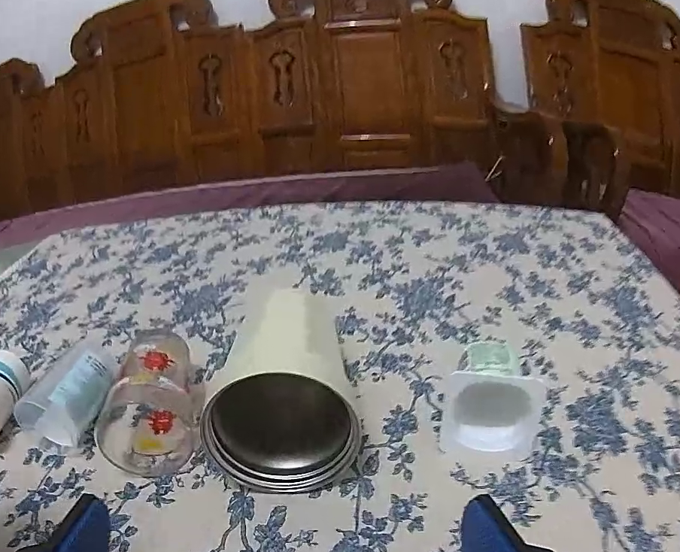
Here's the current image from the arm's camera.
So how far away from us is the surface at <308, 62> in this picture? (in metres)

About 1.26m

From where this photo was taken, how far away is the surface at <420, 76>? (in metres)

About 1.23m

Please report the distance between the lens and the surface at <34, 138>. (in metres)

About 1.41m

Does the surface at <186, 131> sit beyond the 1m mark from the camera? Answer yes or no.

Yes

